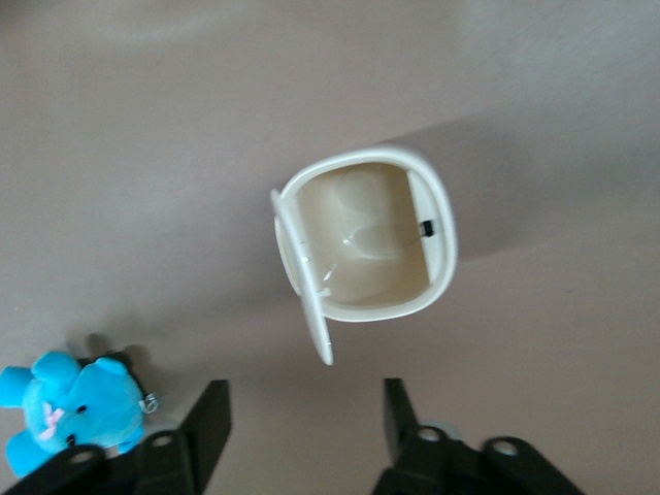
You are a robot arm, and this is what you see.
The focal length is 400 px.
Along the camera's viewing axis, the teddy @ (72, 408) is 45.4 centimetres out.
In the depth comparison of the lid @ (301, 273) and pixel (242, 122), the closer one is the lid @ (301, 273).
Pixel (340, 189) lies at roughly 37.7 centimetres from the camera.
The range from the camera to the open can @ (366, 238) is 39.2 centimetres.
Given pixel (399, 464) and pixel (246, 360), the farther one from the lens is pixel (246, 360).
